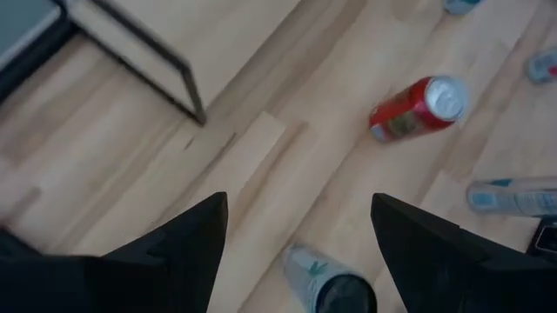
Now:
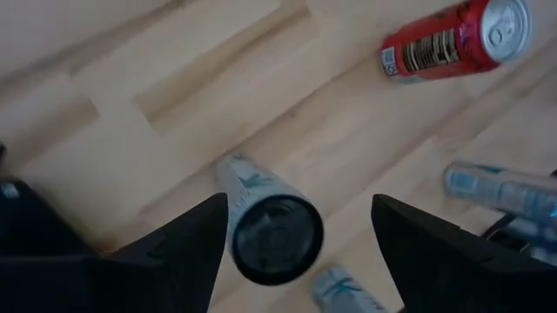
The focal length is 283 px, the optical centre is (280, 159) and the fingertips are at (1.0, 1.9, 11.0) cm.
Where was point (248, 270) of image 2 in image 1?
out of view
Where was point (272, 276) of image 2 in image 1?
out of view
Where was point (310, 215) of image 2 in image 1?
[362, 286]
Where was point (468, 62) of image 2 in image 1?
[432, 125]
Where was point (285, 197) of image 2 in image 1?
[339, 276]
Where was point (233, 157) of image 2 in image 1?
[292, 247]
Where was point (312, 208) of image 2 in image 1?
[361, 279]
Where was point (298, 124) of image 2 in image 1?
[331, 202]
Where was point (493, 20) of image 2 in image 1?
[435, 97]
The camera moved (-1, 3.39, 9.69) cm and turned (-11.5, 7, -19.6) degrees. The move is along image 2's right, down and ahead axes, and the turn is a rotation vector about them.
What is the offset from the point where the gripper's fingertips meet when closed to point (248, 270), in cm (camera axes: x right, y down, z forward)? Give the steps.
In image 1: out of view, so can't triangulate
Estimated depth ~ 15.3 cm
Right of the camera = (x - centre x) * depth / focal length = (248 - 280) * 15.3 / 283 = -1.7 cm
Down from the camera = (y - centre y) * depth / focal length = (270 - 159) * 15.3 / 283 = 6.0 cm
From the fingertips = (right, down, depth) - fingertips = (-1.7, 6.0, 15.3) - (1.0, 1.9, 11.0) = (-2.7, 4.1, 4.3) cm
Between the fingers? no
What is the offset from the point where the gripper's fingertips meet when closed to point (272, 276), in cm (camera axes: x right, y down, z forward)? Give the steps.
In image 1: out of view, so can't triangulate
Estimated depth ~ 16.0 cm
Right of the camera = (x - centre x) * depth / focal length = (272 - 280) * 16.0 / 283 = -0.5 cm
Down from the camera = (y - centre y) * depth / focal length = (276 - 159) * 16.0 / 283 = 6.6 cm
From the fingertips = (right, down, depth) - fingertips = (-0.5, 6.6, 16.0) - (1.0, 1.9, 11.0) = (-1.5, 4.7, 5.0) cm
Between the fingers? no
